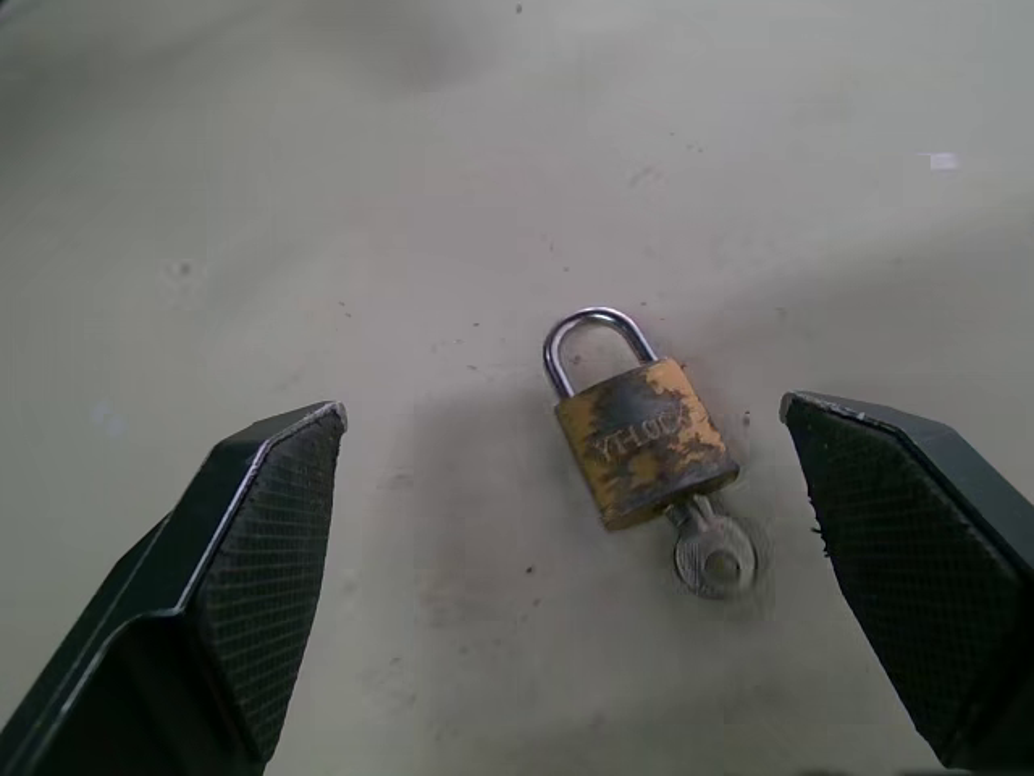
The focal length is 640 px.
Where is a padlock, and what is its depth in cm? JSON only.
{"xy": [643, 440], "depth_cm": 10.2}
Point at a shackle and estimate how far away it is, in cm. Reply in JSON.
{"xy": [601, 316], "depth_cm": 12.4}
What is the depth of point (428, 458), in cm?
11.8
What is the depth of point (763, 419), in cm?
10.6
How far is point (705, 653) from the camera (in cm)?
9.1
